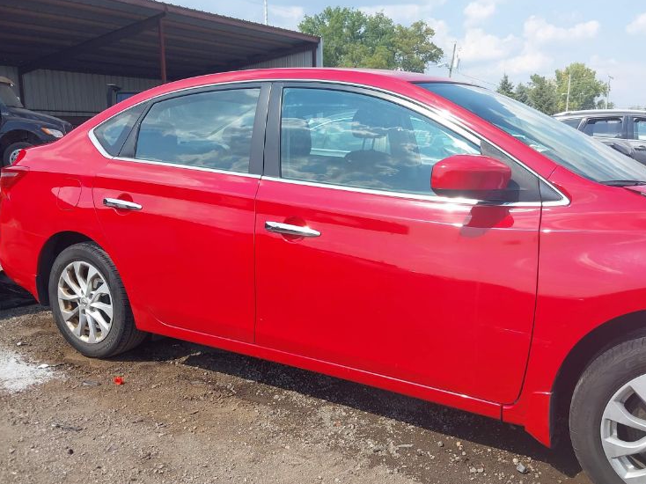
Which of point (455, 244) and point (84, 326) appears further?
point (84, 326)

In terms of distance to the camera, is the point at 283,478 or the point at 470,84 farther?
the point at 470,84

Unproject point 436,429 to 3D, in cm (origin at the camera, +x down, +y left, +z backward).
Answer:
(90, -55, -293)

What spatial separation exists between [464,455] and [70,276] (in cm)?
249

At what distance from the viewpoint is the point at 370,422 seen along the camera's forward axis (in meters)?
2.99

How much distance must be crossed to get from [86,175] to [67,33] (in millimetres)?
19349

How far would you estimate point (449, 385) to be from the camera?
2.52 metres

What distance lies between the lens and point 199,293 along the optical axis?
315 centimetres

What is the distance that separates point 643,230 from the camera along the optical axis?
85.1 inches

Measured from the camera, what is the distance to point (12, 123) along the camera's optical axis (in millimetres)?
12246

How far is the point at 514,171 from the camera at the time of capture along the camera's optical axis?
242 centimetres

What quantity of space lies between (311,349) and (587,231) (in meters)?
1.31

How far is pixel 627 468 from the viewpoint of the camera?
7.30 ft

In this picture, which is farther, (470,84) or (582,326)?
(470,84)

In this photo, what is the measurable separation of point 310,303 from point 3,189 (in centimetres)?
239

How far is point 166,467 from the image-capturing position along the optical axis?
2625mm

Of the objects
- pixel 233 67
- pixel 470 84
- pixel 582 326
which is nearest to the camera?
pixel 582 326

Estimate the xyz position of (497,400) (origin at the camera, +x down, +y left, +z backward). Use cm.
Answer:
(64, -70, -244)

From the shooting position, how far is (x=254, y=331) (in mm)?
3006

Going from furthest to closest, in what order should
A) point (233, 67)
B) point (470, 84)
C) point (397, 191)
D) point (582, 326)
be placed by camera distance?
point (233, 67) > point (470, 84) > point (397, 191) > point (582, 326)

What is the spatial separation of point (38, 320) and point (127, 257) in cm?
152

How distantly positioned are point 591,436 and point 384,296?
95cm

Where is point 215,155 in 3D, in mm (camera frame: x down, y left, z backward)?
(-446, 554, -3174)
